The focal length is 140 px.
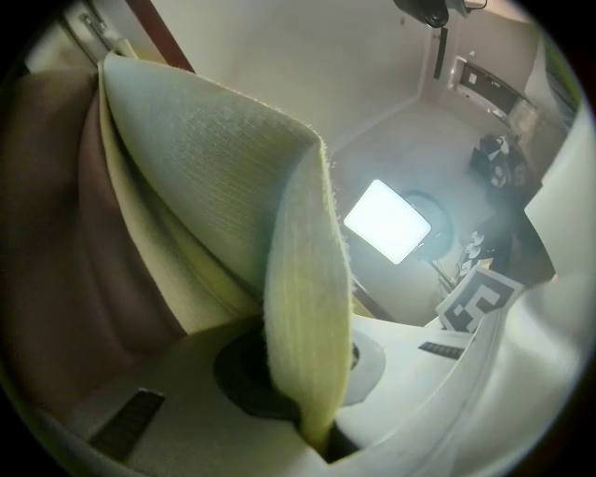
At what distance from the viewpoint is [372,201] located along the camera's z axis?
2.247 feet

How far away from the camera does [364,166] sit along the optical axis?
150.6 cm

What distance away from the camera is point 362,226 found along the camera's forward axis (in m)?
0.749

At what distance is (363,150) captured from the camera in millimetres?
1542

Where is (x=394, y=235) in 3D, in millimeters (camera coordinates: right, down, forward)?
(542, 7, 683)

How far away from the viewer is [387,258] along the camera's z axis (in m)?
0.737

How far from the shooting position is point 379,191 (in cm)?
65.2

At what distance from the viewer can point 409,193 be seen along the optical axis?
129.1 centimetres

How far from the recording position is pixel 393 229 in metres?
0.678

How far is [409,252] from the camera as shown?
0.666m
